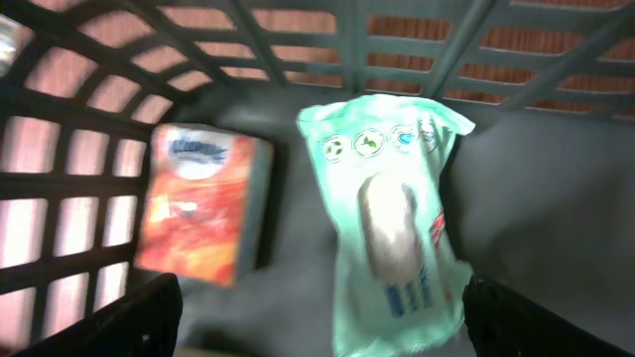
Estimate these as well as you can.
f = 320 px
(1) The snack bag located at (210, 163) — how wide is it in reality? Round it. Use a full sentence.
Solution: The true width of the snack bag located at (210, 163) is 0.06 m.
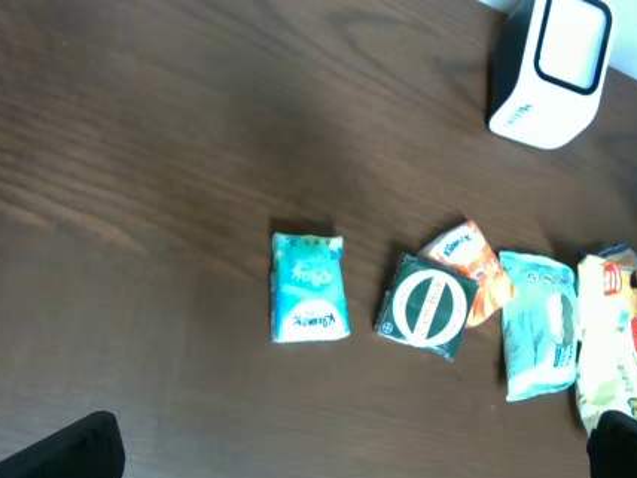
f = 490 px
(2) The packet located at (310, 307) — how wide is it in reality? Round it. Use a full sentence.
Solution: The true width of the packet located at (310, 307) is 0.05 m.
